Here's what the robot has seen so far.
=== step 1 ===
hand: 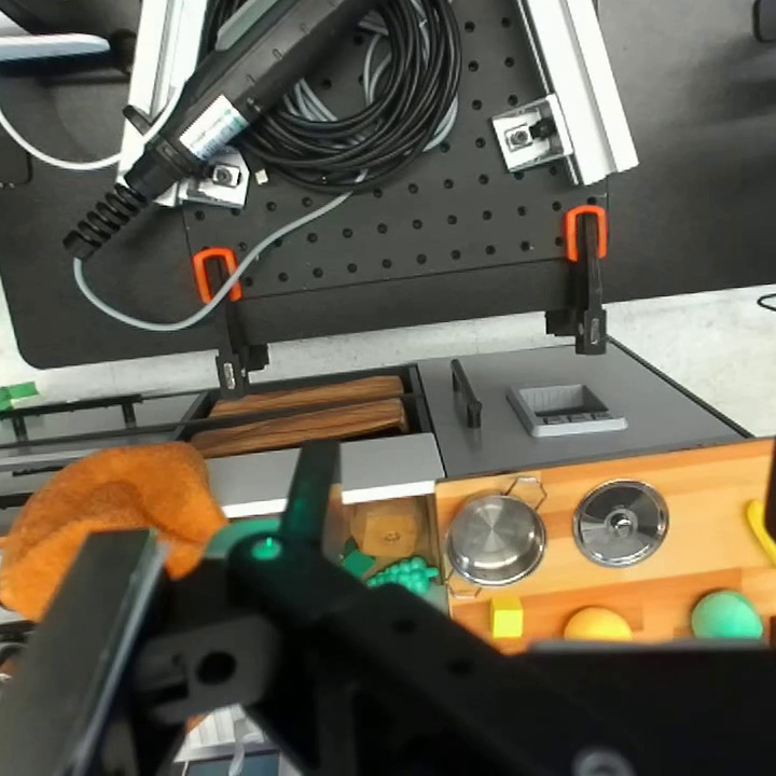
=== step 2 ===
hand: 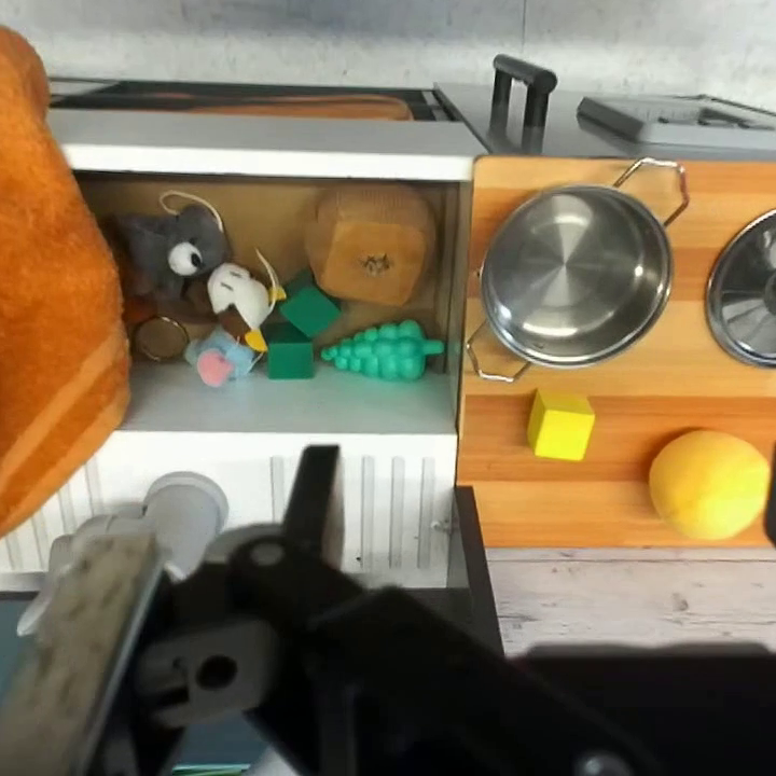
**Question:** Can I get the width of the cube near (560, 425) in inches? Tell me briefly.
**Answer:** 1.4 inches

